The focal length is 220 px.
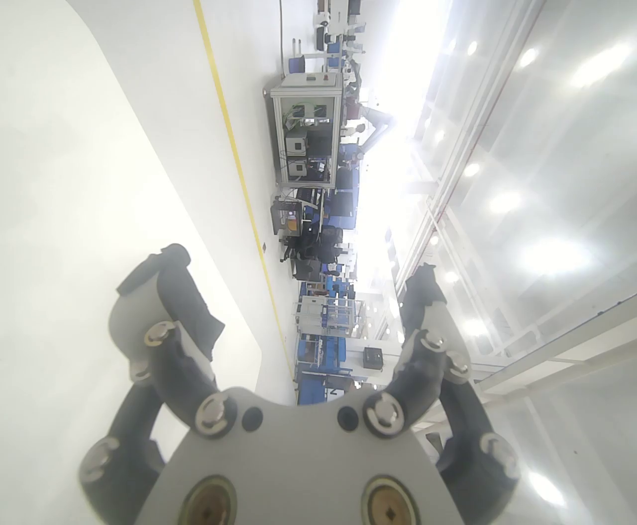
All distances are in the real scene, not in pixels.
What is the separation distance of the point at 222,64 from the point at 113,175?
1984 mm

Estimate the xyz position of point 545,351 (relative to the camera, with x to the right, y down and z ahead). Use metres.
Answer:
(3.484, 1.328, 3.232)

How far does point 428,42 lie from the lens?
4.358 m

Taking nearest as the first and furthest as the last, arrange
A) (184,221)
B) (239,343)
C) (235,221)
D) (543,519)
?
1. (184,221)
2. (239,343)
3. (235,221)
4. (543,519)

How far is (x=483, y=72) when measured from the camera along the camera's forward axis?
4.012m

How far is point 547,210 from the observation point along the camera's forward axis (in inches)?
127.74

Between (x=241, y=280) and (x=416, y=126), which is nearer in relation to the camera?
(x=241, y=280)

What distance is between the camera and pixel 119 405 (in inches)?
11.15

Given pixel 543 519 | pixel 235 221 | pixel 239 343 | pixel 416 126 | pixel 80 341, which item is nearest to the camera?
pixel 80 341

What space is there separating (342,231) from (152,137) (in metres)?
3.551

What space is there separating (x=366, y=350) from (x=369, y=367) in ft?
1.516

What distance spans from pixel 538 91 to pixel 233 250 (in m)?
5.044

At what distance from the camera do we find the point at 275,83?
9.548 feet

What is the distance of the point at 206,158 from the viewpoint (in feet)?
5.046

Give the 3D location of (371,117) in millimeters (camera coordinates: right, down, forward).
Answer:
(888, -1942, 3004)

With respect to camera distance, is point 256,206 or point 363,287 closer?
point 256,206

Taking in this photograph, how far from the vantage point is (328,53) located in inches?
153.28

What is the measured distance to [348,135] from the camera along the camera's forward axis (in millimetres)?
3720

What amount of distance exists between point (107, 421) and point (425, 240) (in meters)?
6.416

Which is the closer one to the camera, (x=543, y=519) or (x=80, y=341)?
(x=80, y=341)

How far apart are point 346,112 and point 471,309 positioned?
448.7 centimetres

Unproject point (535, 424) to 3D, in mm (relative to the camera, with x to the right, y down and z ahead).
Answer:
(3797, 2718, 3682)

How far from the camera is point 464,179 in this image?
4.776 metres
